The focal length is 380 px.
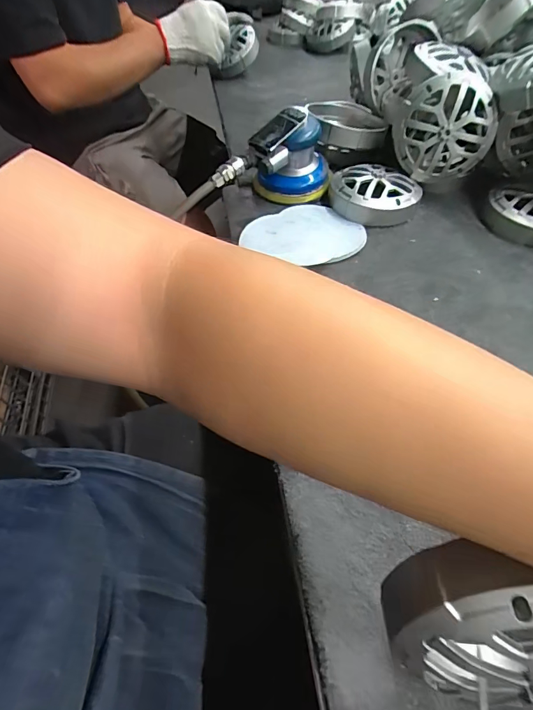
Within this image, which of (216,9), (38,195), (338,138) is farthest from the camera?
(216,9)

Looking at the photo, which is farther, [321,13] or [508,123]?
[321,13]

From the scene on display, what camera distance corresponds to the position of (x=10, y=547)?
0.647 feet

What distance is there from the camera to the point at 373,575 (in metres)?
0.254

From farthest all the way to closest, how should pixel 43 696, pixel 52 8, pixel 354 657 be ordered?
pixel 52 8
pixel 354 657
pixel 43 696

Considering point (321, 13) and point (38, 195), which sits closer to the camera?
point (38, 195)

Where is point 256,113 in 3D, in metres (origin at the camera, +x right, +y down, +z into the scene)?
(-0.020, -0.480, 0.761)

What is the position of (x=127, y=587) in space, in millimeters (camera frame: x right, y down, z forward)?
(-112, 189, 310)

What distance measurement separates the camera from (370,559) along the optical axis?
25.9 centimetres

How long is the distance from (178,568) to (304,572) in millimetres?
152

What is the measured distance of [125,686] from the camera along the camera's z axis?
0.903 feet

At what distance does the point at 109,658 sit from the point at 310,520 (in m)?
0.170

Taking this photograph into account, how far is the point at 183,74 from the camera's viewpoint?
3.035ft

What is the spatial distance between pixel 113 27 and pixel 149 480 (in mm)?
925

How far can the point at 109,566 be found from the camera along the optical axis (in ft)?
1.001

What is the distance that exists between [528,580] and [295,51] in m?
1.170

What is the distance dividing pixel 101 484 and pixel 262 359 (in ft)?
0.927

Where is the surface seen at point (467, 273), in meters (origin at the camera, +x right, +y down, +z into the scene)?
(0.233, -0.094, 0.444)

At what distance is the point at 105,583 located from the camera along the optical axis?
293 millimetres

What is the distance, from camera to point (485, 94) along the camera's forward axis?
454mm

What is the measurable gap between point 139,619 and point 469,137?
2.020 feet

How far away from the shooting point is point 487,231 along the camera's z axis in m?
0.490
